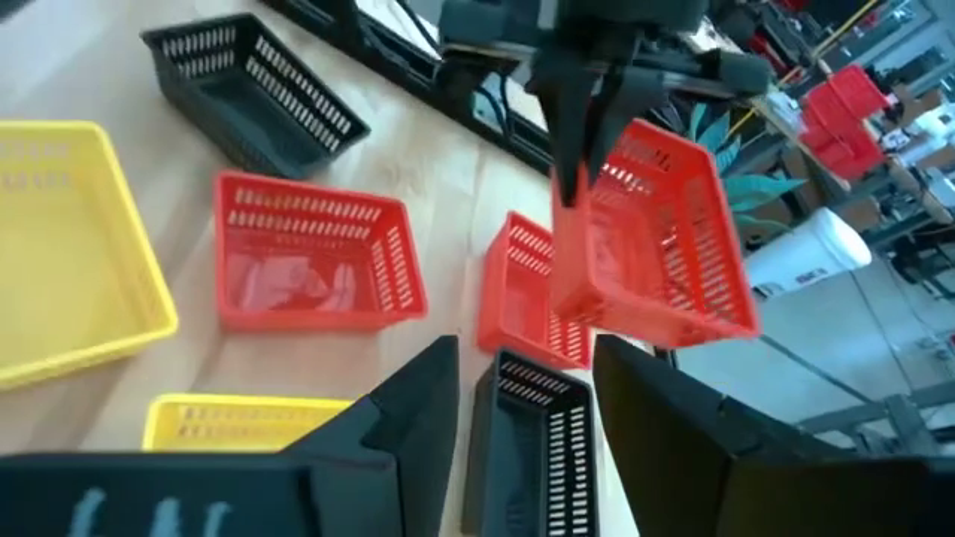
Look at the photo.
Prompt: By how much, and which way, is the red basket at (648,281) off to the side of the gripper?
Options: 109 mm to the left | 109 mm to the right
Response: 109 mm to the right

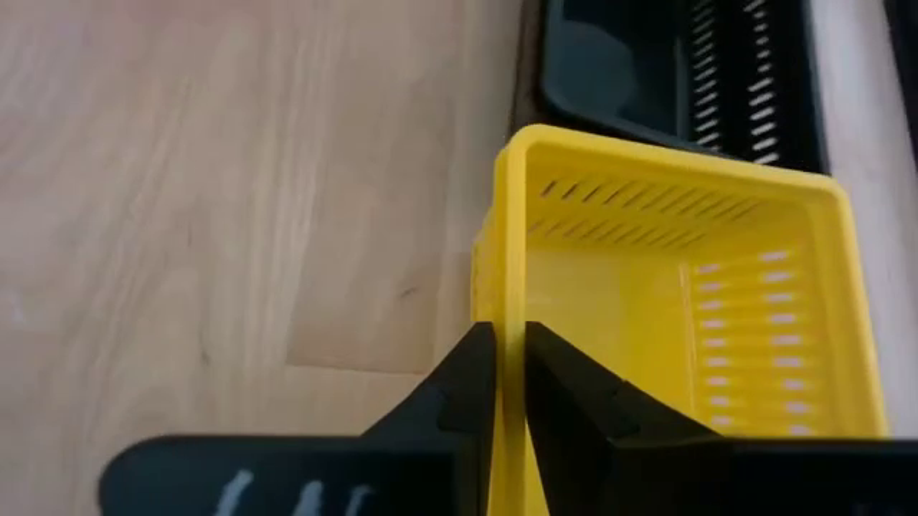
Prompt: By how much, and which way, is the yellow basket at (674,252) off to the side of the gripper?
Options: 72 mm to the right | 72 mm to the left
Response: 72 mm to the right

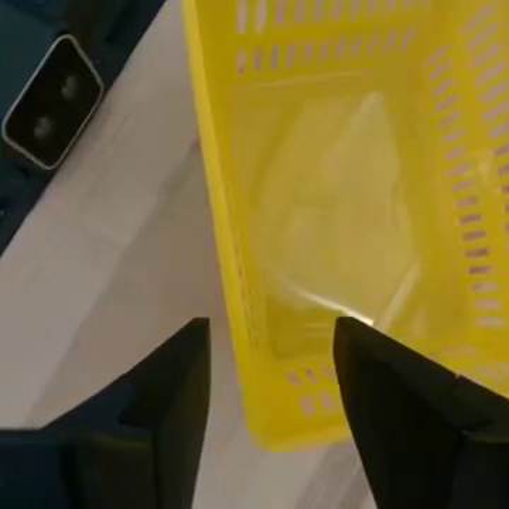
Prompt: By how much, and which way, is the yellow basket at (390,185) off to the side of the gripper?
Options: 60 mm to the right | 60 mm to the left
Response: 60 mm to the right

